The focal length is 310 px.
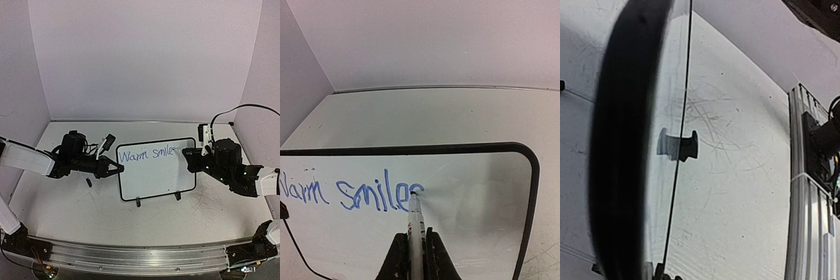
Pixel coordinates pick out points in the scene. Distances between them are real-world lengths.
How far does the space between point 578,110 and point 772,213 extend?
0.283m

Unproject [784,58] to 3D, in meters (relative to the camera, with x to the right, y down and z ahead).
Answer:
(0.201, -0.186, 0.686)

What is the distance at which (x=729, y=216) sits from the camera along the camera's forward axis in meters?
0.347

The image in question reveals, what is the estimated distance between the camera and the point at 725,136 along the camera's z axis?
431 mm

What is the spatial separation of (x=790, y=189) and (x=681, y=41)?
30.8 centimetres

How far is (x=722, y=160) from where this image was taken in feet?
1.305

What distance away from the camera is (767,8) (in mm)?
623

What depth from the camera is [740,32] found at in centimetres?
66.5

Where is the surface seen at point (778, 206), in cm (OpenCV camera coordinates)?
(11.5, 9.5, 42.6)

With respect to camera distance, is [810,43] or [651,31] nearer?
[651,31]

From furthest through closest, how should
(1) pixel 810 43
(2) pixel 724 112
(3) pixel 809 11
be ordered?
(1) pixel 810 43 → (2) pixel 724 112 → (3) pixel 809 11

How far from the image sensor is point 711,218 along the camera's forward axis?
0.325m

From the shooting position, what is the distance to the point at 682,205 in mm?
309

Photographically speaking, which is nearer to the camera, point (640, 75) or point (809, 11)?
point (640, 75)

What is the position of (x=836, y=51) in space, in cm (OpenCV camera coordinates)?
(32.6, -19.9, 65.2)

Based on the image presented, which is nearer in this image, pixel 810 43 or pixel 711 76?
pixel 711 76

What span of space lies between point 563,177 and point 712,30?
1.654 ft

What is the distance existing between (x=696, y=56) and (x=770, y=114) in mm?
181

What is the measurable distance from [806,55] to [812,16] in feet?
1.591

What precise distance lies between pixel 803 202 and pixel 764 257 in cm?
14.3

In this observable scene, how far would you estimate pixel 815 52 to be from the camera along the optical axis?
66.4 centimetres

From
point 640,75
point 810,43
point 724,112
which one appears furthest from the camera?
point 810,43

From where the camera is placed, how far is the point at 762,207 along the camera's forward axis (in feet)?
1.303
